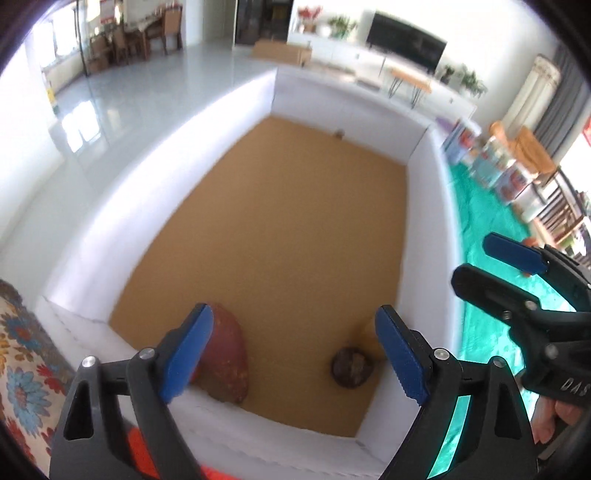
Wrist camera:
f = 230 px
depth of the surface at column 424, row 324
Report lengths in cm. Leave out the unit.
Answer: 16.7
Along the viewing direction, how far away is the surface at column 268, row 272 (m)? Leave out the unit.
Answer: 0.231
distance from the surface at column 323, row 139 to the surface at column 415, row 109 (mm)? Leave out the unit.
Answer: 2385
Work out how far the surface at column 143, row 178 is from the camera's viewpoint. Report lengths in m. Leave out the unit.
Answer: 0.171
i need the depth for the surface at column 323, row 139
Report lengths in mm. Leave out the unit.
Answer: 367
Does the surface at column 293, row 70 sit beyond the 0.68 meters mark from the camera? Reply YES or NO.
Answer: NO
